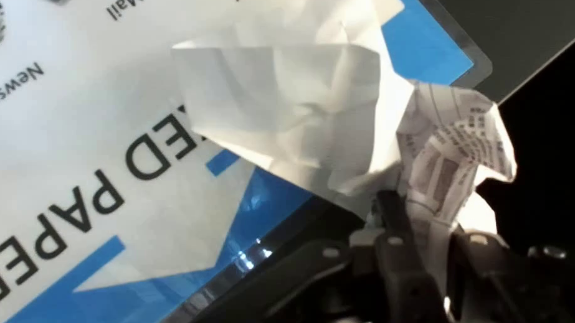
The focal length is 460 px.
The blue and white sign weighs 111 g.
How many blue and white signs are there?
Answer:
There is one blue and white sign.
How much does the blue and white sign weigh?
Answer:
The blue and white sign weighs 111 g.
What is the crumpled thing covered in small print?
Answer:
It looks like a piece of printed paper, such as newspaper.
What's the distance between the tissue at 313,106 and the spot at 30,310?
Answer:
It comes to 14.2 cm.
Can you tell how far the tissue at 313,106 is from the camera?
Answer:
It's 15.5 cm away.
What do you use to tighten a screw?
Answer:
A screwdriver.
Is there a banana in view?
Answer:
No, there isn't.
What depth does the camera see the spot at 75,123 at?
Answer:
It's roughly 20.1 cm from the lens.
